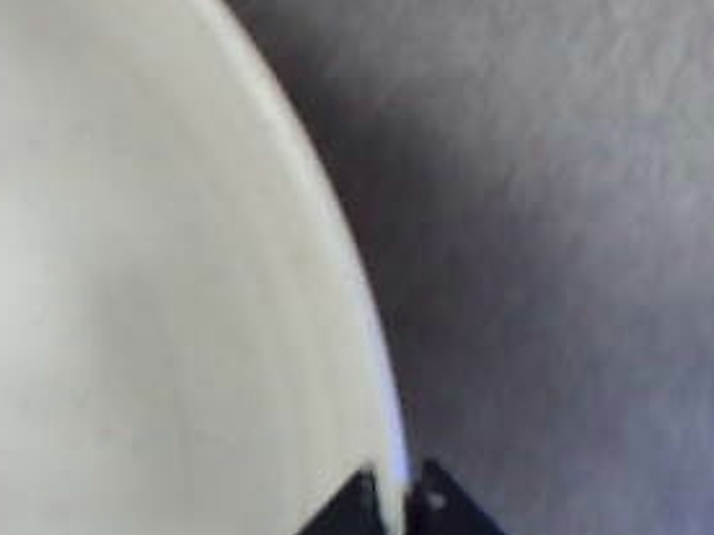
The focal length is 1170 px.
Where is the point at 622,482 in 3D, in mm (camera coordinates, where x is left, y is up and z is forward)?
(-48, -39, 212)

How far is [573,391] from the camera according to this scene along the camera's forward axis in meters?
0.215

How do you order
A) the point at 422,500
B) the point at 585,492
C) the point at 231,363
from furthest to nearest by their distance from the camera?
the point at 585,492
the point at 231,363
the point at 422,500

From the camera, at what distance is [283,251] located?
0.145m

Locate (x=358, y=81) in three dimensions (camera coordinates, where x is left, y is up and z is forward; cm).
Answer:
(0.0, 3.6, 22.5)

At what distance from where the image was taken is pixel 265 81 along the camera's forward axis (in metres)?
0.136

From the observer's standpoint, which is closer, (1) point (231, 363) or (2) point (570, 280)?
(1) point (231, 363)

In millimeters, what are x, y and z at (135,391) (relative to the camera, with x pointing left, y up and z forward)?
(32, -18, 172)

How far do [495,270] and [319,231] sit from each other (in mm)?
92

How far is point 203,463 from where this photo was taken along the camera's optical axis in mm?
165

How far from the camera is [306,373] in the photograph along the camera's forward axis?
0.149 metres

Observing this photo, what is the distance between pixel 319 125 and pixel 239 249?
0.078 meters

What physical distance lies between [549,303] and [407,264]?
0.090 ft

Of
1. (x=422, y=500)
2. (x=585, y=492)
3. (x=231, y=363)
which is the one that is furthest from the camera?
(x=585, y=492)

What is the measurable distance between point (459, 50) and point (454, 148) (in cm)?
1.9

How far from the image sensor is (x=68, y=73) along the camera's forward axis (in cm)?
15.9

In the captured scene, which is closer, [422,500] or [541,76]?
[422,500]

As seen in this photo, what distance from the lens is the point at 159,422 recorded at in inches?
6.71

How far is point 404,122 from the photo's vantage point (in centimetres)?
22.3

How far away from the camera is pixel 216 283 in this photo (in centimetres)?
15.7

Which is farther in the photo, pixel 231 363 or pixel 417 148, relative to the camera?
pixel 417 148

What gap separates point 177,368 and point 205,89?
0.139ft

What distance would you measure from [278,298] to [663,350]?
0.092m
